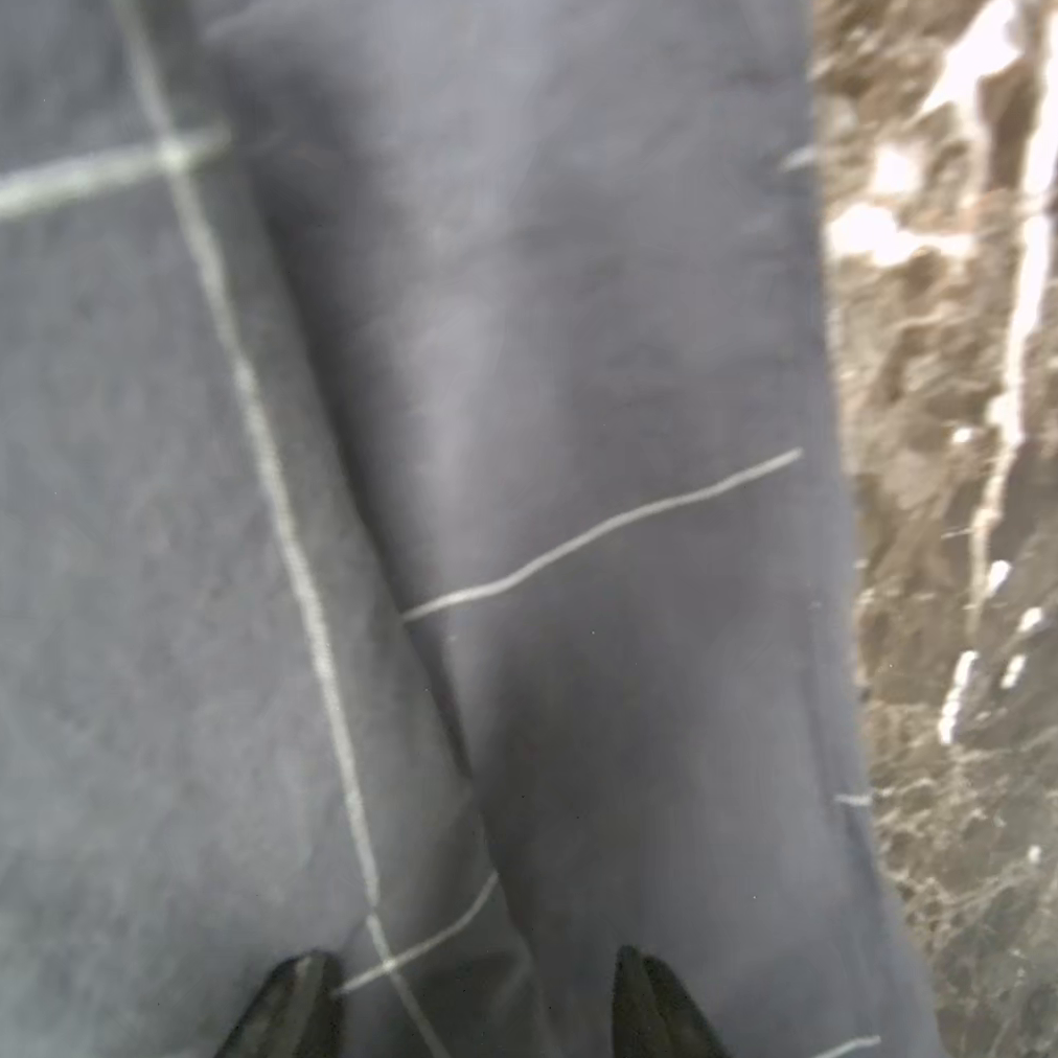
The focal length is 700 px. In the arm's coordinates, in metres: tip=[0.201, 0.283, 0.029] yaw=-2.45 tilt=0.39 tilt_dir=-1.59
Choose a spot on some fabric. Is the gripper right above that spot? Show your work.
Fabric: pixel (434, 504)
Going straight down, the gripper lands at: (461, 966)
Error right in the picture ≈ -0.002 m
Error up in the picture ≈ 0.059 m
Picture right, in the arm's axes = (cos(yaw), sin(yaw)) = (cos(-2.45), sin(-2.45)) = (-0.770, -0.638)
Picture up, in the arm's axes = (-sin(yaw), cos(yaw)) = (0.638, -0.770)
Move = error right × picture right + error up × picture up = -0.002 × (-0.770, -0.638) + 0.059 × (0.638, -0.770) = (0.039, -0.044) m
Target = tip + move = (0.201, 0.283) + (0.039, -0.044) = (0.240, 0.239) m
Length of the move = √(0.039² + (-0.044)²) = 0.059 m
Lined up (within 0.02 m)? 0.059 ≥ 0.02, so no
